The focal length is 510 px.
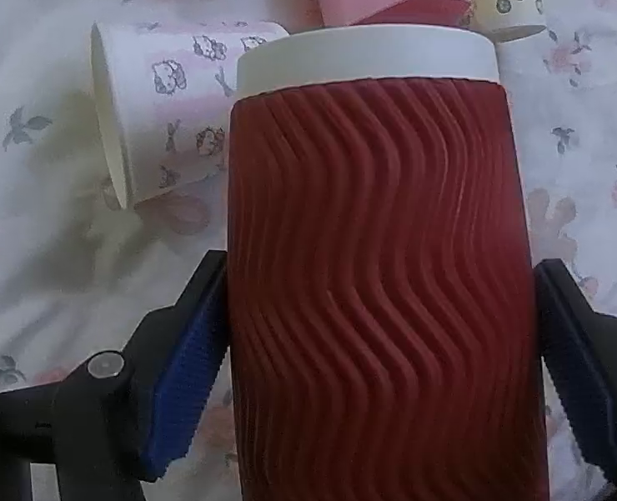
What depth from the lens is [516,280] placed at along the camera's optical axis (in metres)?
0.09

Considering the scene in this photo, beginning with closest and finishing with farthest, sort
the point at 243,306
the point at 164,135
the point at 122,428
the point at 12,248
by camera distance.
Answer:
the point at 122,428
the point at 243,306
the point at 164,135
the point at 12,248

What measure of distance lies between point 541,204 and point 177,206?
191 millimetres

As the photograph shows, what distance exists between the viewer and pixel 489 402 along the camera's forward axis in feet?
0.29

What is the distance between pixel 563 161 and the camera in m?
0.27

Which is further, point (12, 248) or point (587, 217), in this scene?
point (587, 217)

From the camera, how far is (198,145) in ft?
0.54

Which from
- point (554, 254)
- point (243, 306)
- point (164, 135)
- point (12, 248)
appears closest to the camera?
point (243, 306)

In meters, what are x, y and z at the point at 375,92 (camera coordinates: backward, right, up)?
(-0.081, 0.011, 0.026)

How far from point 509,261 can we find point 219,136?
0.11m

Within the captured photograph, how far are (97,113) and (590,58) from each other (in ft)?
0.98

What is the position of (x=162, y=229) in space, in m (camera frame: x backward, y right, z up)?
(-0.210, -0.061, 0.007)

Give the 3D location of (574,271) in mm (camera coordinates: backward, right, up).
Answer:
(-267, 150, -18)

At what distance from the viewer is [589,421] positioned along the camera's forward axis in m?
0.07

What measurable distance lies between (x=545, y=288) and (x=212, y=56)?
0.12 metres

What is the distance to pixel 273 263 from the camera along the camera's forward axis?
3.65 inches

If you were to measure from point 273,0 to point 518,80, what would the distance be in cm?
14.6

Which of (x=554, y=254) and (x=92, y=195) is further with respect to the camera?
(x=554, y=254)

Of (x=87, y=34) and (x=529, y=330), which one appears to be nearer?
(x=529, y=330)

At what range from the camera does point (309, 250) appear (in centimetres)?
8.7

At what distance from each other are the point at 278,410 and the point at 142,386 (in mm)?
26

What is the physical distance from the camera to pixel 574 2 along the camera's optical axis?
0.931ft

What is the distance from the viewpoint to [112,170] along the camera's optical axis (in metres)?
0.20
